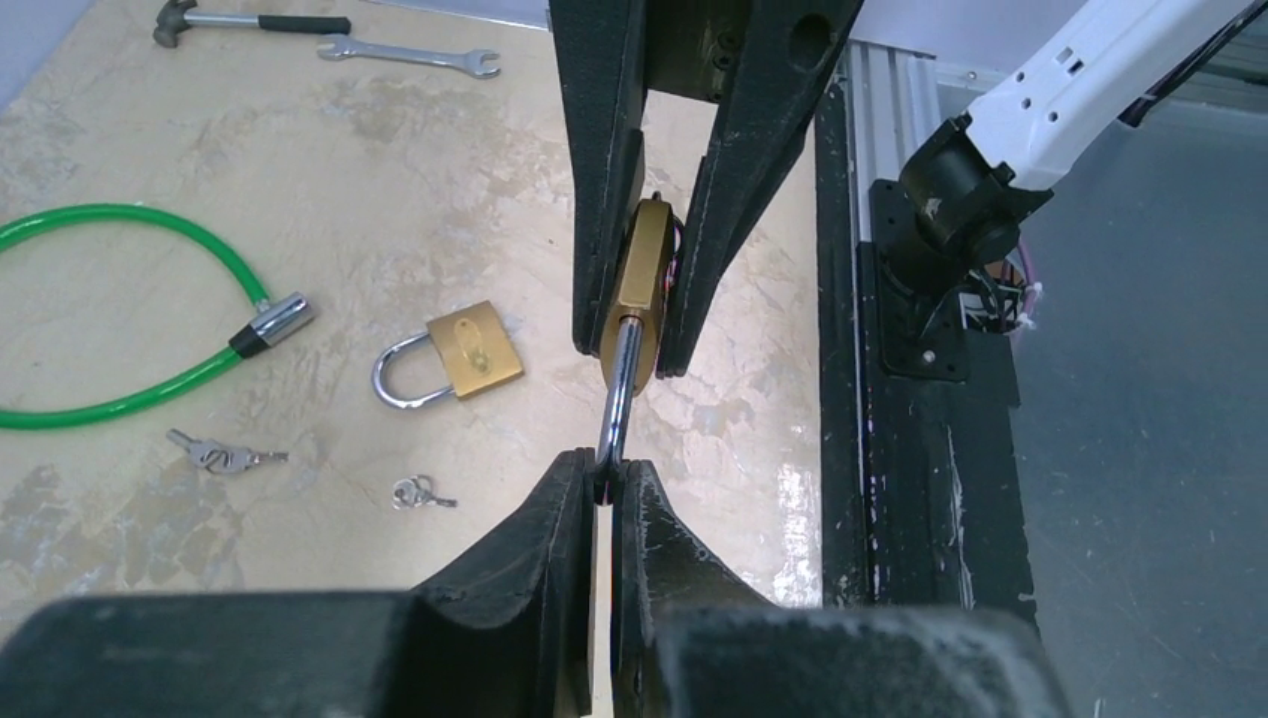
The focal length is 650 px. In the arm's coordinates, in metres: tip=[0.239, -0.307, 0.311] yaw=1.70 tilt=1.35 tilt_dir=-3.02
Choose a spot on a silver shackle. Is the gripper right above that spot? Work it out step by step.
Silver shackle: pixel (616, 401)
Where the gripper would land: (610, 468)
Gap right in the picture: about 0.001 m
Gap up in the picture: about 0.008 m
Picture right, in the arm's axes = (cos(yaw), sin(yaw)) = (cos(1.70), sin(1.70)) = (-0.129, 0.992)
Picture up, in the arm's axes = (-sin(yaw), cos(yaw)) = (-0.992, -0.129)
Move = gap right * picture right + gap up * picture up = 0.001 * (-0.129, 0.992) + 0.008 * (-0.992, -0.129) = (-0.008, 0.000) m
New position = tip + move = (0.239, -0.307) + (-0.008, 0.000) = (0.231, -0.307) m
Distance to move = sqrt((-0.008)^2 + 0.000^2) = 0.008 m
Lined up (within 0.02 m)? 0.008 < 0.02, so yes
